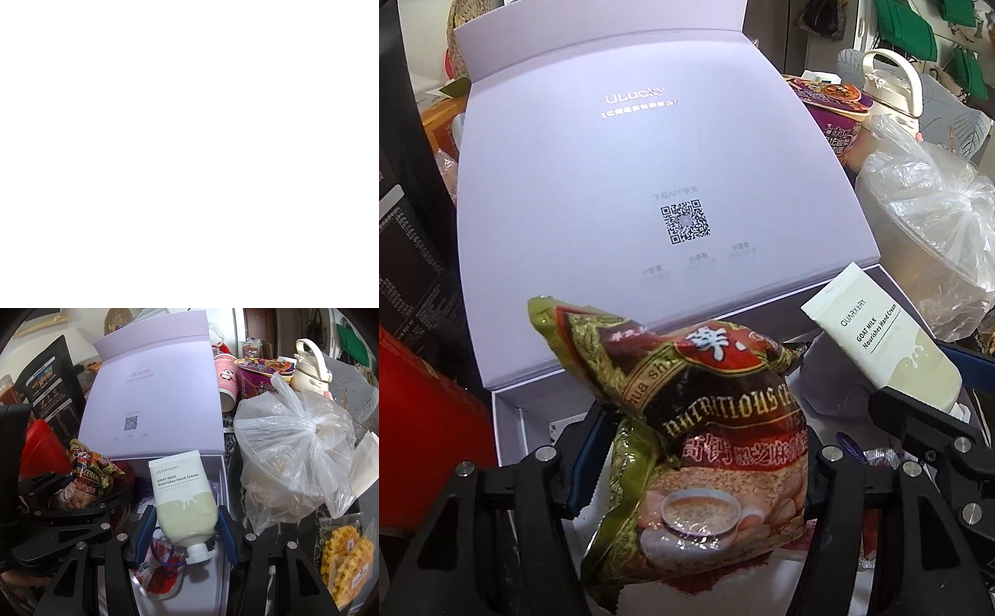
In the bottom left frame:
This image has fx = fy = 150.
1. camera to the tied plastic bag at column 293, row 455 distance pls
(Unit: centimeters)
Approximately 9 centimeters
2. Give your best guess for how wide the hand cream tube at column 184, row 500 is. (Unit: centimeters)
Approximately 5 centimeters
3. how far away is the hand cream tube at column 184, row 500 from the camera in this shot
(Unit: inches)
Approximately 5 inches
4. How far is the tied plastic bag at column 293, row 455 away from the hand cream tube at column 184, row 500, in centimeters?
Approximately 10 centimeters
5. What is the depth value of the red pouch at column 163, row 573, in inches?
Approximately 5 inches
